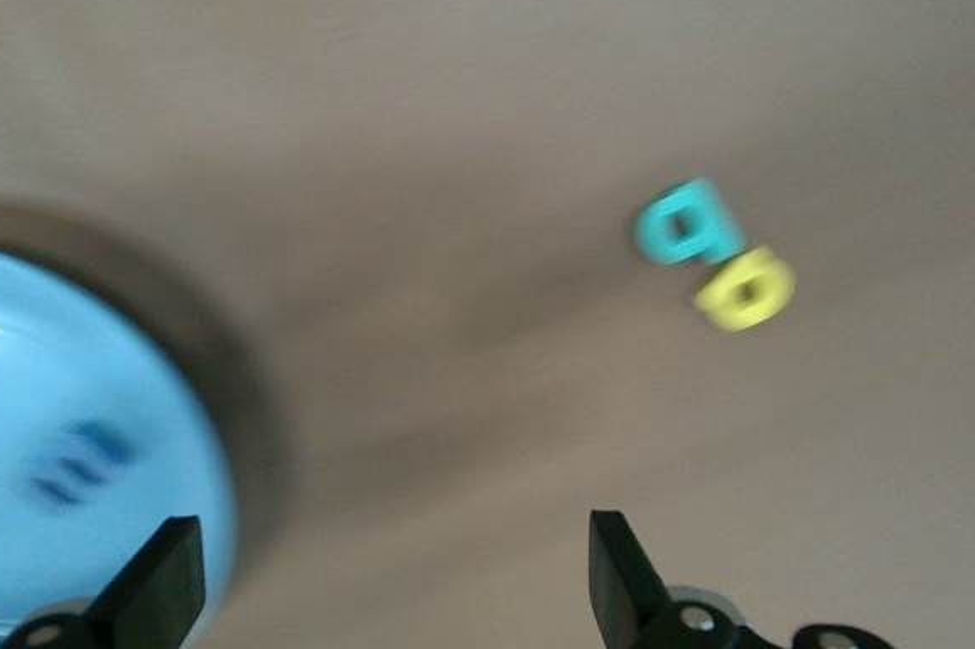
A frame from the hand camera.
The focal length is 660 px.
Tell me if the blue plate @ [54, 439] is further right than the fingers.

No

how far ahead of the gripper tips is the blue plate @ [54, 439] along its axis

3.1 in

